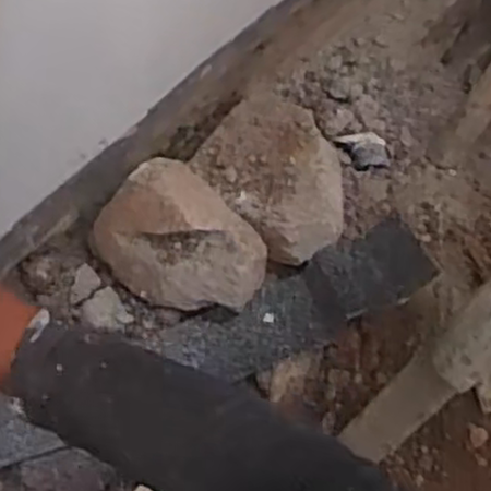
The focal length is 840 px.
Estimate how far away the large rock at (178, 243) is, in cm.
90.5
